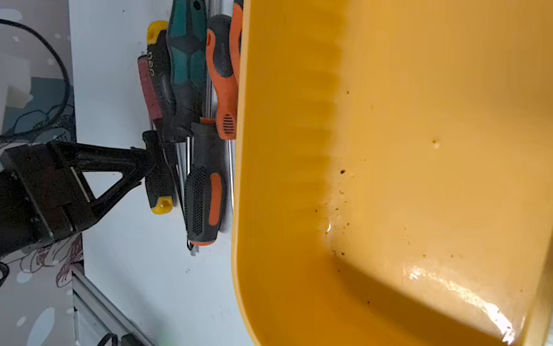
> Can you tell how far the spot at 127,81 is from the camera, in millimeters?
484 mm
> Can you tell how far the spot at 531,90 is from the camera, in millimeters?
153 mm
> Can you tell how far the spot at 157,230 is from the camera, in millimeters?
461 mm
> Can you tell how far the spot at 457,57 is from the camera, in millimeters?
179 mm
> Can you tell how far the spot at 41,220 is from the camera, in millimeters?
315 mm
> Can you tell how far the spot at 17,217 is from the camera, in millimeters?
319 mm
